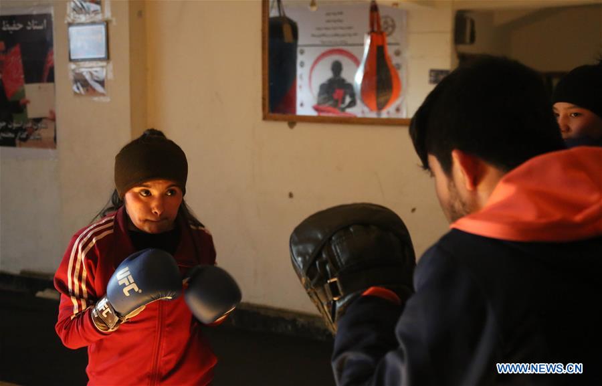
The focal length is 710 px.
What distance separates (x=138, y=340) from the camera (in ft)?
5.97

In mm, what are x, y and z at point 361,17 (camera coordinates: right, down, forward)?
(315, -915, 3670)

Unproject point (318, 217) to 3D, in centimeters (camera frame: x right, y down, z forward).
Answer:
(3, 4, 126)

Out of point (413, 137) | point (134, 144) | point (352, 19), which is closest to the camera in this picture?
point (413, 137)

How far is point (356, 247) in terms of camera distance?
1.17 m

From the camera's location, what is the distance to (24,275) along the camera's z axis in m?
4.90

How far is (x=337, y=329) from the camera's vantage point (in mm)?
1125

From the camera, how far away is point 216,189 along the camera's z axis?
4258mm

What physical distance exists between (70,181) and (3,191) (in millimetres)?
706

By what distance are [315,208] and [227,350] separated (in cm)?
93

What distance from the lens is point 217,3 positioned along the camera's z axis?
410 centimetres

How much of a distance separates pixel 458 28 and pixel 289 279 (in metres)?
1.68

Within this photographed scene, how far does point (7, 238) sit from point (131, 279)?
3.74 meters

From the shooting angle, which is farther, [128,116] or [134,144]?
[128,116]

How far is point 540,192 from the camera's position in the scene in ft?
3.05

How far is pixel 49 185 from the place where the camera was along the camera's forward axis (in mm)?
4773

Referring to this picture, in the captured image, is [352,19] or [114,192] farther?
[352,19]

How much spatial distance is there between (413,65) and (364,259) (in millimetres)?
2572

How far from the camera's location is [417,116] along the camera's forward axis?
1102 mm

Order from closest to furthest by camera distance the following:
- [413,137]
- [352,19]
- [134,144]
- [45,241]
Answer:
1. [413,137]
2. [134,144]
3. [352,19]
4. [45,241]

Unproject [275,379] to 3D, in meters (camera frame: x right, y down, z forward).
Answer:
(-0.13, 0.93, 3.51)

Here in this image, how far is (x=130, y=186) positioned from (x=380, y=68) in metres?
2.11

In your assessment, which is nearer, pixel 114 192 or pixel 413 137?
pixel 413 137
